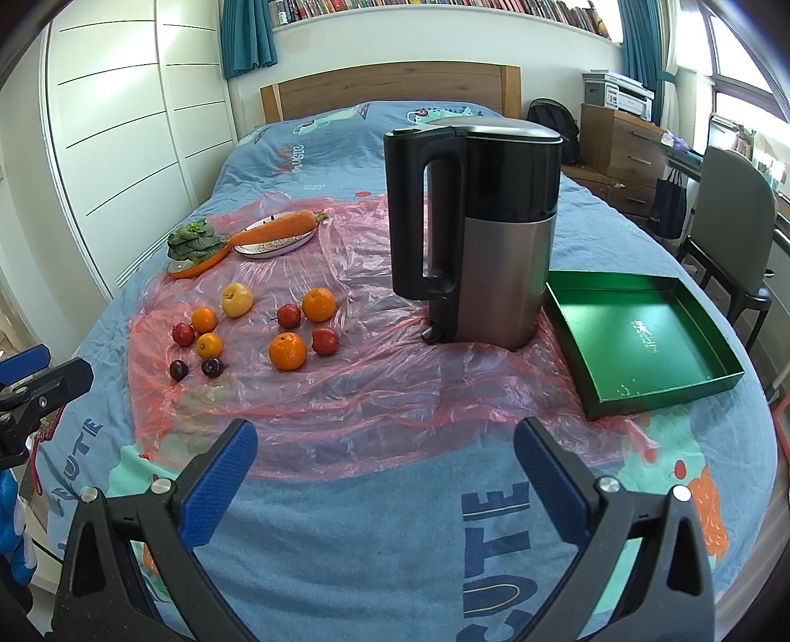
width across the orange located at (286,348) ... 4 centimeters.
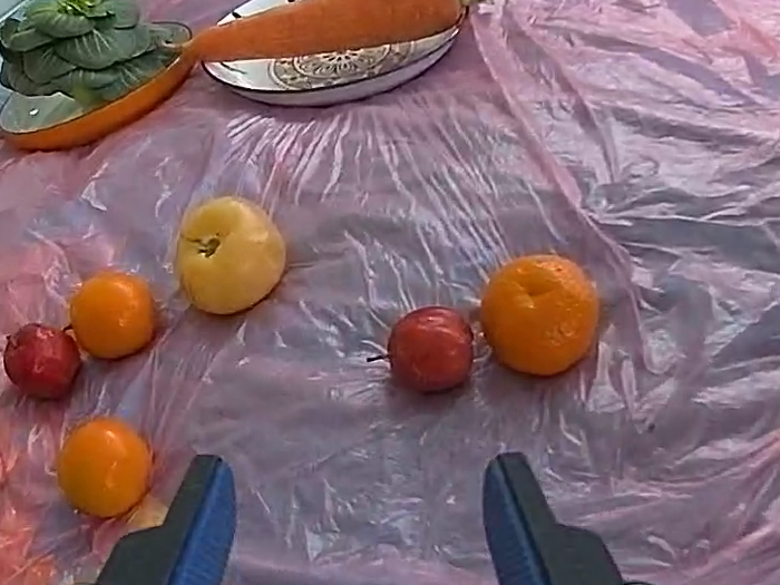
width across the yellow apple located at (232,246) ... 5 centimeters.
